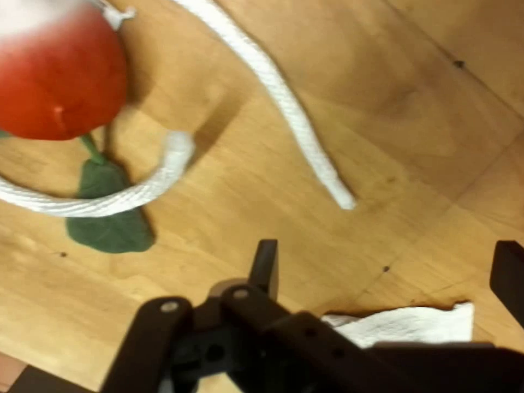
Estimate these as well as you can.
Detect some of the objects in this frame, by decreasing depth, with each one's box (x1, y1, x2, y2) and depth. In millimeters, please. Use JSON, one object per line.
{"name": "white cloth", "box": [321, 303, 474, 348], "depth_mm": 354}
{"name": "white rope", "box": [173, 0, 355, 210], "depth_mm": 252}

